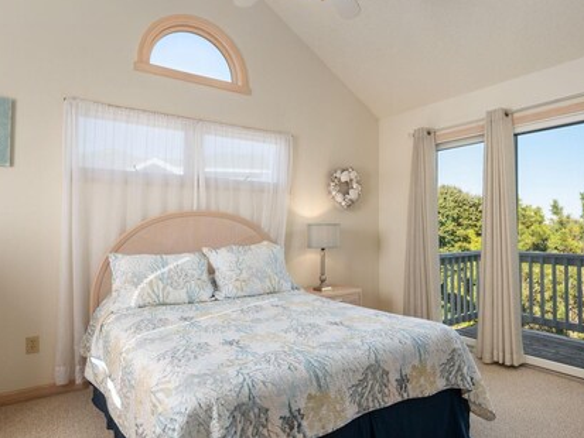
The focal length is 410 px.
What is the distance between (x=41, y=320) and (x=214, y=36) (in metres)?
2.67

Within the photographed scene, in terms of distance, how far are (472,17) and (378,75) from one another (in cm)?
120

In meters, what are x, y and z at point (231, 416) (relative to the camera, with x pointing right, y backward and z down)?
(-0.20, -1.42, 0.68)

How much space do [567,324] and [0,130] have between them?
16.8ft

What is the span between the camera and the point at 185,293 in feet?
9.36

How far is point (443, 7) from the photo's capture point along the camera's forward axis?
3155mm

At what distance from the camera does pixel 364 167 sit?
15.3 ft

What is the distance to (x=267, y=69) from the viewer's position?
4.03m

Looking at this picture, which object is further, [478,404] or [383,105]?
[383,105]

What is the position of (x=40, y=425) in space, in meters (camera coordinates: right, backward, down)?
(-1.49, -2.58, 1.24)

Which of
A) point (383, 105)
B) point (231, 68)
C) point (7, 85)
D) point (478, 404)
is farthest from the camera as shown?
point (383, 105)

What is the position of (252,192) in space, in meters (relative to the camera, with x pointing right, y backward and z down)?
(-0.35, -3.83, -0.24)

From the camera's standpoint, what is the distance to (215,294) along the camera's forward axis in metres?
3.00

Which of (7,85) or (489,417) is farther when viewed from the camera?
(7,85)

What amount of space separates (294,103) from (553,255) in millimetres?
3062

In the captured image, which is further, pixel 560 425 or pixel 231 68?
pixel 231 68

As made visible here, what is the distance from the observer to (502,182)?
10.9 ft

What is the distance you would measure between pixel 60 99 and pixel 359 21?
2526 mm

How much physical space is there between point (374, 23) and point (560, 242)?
9.09ft

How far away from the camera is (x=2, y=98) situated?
2925mm

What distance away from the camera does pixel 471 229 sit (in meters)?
4.24

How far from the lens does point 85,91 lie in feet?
10.5

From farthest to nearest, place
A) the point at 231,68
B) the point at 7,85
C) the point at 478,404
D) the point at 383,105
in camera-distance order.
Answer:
the point at 383,105, the point at 231,68, the point at 7,85, the point at 478,404
